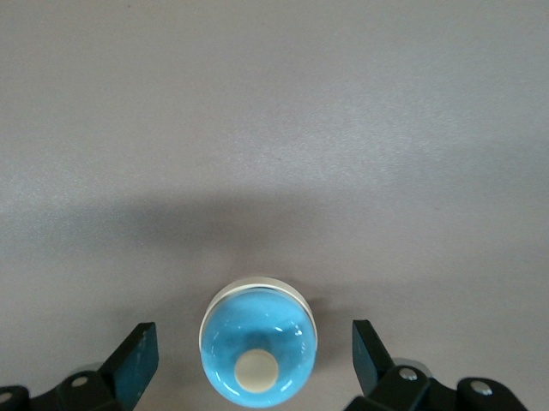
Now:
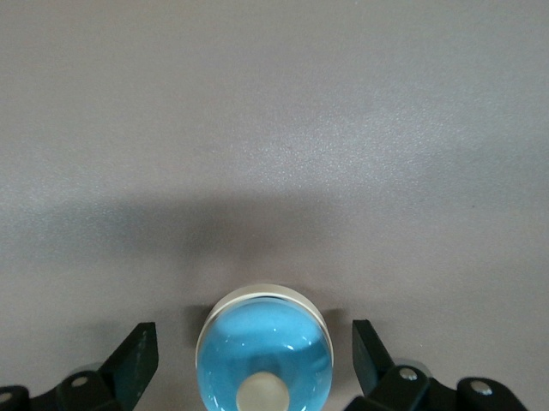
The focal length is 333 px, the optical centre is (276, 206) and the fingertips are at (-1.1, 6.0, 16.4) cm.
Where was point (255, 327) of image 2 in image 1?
[249, 313]
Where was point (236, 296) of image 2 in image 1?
[233, 287]
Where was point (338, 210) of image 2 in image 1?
[321, 212]
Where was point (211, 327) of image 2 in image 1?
[211, 315]
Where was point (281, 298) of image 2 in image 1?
[272, 288]
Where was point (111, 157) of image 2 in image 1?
[123, 167]
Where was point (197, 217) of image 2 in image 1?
[199, 220]
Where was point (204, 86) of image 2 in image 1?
[203, 105]
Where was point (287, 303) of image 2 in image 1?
[277, 293]
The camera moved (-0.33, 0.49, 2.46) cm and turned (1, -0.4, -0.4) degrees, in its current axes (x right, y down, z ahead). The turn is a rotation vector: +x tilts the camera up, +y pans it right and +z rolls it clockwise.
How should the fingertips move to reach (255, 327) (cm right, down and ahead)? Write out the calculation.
Match in image 1: (249, 313)
Lens distortion: small
Corrected for the turn = (249, 313) rotated by (-1, 0.4, 0.4) degrees = (250, 319)
Parallax in y = 319 - 327 = -8 px, too small to triangulate
Depth ≈ 13.5 cm
Right of the camera = (x - centre x) × depth / focal length = (255 - 276) × 13.5 / 333 = -0.9 cm
Down from the camera = (y - centre y) × depth / focal length = (327 - 206) × 13.5 / 333 = 4.9 cm
From the fingertips = (right, down, depth) - fingertips = (-0.9, 4.9, 13.5) - (-1.1, 6.0, 16.4) = (0.2, -1.1, -2.9) cm
Between the fingers? maybe
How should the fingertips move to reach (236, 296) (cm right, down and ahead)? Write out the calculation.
Match in image 1: (233, 287)
Lens distortion: small
Corrected for the turn = (233, 287) rotated by (-1, 0.4, 0.4) degrees = (235, 293)
Parallax in y = 293 - 296 = -3 px, too small to triangulate
Depth ≈ 15.4 cm
Right of the camera = (x - centre x) × depth / focal length = (236 - 276) × 15.4 / 333 = -1.8 cm
Down from the camera = (y - centre y) × depth / focal length = (296 - 206) × 15.4 / 333 = 4.2 cm
From the fingertips = (right, down, depth) - fingertips = (-1.8, 4.2, 15.4) - (-1.1, 6.0, 16.4) = (-0.7, -1.8, -1.0) cm
Between the fingers? no
